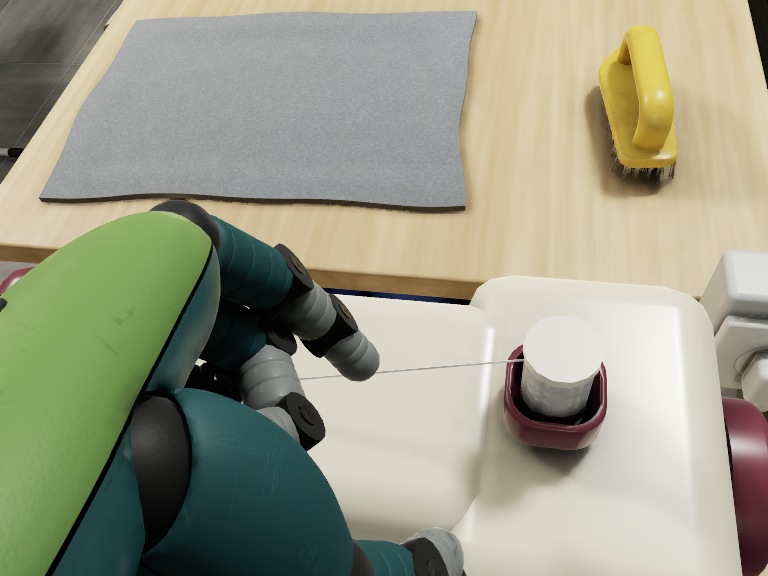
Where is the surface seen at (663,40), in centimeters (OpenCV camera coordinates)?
(29.7, -26.3, 71.2)

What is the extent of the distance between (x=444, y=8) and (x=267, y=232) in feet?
1.229

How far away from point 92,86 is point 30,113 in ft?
5.485

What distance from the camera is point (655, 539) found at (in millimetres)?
229

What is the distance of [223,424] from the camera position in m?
0.099

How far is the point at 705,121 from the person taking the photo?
635 mm

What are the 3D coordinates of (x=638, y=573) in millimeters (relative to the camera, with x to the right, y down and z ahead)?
(85, 96, 225)

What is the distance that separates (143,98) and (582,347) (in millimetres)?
662

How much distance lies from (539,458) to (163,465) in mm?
186

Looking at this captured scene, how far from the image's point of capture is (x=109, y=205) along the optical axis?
0.658 m

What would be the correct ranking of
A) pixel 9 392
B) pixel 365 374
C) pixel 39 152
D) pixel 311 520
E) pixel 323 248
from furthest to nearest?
pixel 39 152, pixel 323 248, pixel 365 374, pixel 311 520, pixel 9 392

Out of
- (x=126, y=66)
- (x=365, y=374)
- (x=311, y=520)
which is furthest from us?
(x=126, y=66)

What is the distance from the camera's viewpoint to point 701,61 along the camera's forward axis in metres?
0.686

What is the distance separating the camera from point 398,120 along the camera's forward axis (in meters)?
0.677

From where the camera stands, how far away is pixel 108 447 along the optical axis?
0.085 metres

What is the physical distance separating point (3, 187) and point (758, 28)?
1.055m

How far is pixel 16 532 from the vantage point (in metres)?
0.071

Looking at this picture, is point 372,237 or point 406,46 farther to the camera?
point 406,46

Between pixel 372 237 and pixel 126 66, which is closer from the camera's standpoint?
pixel 372 237

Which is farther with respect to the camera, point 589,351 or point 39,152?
point 39,152

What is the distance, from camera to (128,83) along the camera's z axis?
763mm

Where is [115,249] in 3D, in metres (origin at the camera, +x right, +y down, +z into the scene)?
(-0.046, -0.007, 0.114)

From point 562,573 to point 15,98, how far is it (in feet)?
8.251
